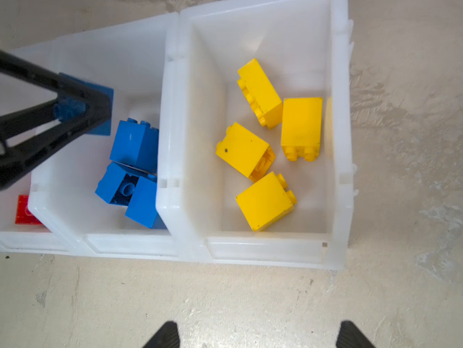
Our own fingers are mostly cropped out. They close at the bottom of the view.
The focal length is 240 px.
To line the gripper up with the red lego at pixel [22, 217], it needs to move 27 centimeters to the left.
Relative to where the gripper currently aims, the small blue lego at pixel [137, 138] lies 11 centimeters to the left and 4 centimeters up.
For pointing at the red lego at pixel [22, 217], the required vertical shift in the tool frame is down.
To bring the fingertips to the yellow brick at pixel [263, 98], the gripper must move 1 centimeter to the right, 7 centimeters up and 16 centimeters forward.
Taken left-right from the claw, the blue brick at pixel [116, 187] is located 12 centimeters to the left.
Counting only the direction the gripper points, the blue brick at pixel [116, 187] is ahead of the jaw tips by 13 centimeters.
